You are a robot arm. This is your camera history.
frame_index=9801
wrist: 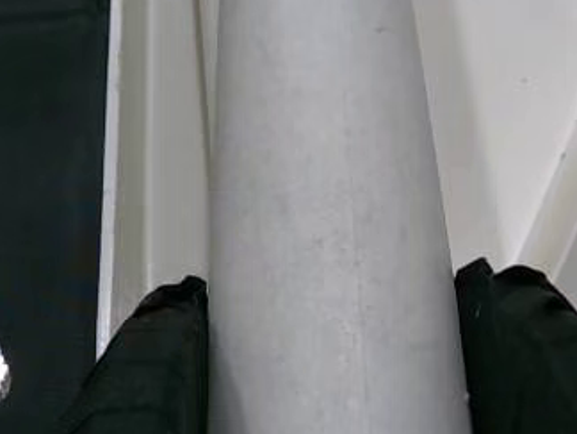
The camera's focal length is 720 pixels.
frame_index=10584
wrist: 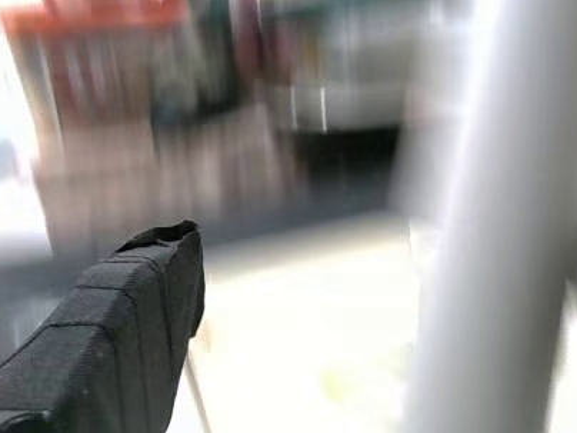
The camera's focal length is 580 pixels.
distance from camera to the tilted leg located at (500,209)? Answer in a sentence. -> The tilted leg located at (500,209) appears at a camera distance of 0.111 meters.
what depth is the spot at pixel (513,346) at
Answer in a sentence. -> The spot at pixel (513,346) lies at roughly 0.105 meters from the camera.
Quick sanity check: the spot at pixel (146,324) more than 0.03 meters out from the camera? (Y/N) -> Y.
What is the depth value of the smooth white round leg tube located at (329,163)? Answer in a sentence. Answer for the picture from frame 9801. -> The smooth white round leg tube located at (329,163) lies at roughly 0.096 meters from the camera.
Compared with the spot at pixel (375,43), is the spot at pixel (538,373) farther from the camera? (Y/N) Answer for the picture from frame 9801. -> N.
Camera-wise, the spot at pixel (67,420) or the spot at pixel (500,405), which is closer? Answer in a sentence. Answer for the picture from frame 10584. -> Of the spot at pixel (500,405) and the spot at pixel (67,420), the one nearer the lens is the spot at pixel (67,420).
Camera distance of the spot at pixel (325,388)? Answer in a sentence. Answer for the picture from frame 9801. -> The distance between the camera and the spot at pixel (325,388) comes out to 0.082 meters.
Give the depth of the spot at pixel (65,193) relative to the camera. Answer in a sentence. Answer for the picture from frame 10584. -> Measured from the camera, the spot at pixel (65,193) is 1.114 meters away.
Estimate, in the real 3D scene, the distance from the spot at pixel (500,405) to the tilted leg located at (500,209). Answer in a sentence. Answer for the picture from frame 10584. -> The spot at pixel (500,405) and the tilted leg located at (500,209) are 0.036 meters apart.
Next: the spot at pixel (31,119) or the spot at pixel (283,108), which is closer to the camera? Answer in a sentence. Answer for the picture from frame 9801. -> Of the spot at pixel (283,108) and the spot at pixel (31,119), the one nearer the lens is the spot at pixel (283,108).
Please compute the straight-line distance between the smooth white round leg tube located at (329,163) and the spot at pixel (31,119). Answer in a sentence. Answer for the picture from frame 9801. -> A straight line from the smooth white round leg tube located at (329,163) to the spot at pixel (31,119) would be 0.120 meters long.
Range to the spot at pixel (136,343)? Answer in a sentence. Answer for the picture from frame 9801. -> The spot at pixel (136,343) appears at a camera distance of 0.080 meters.
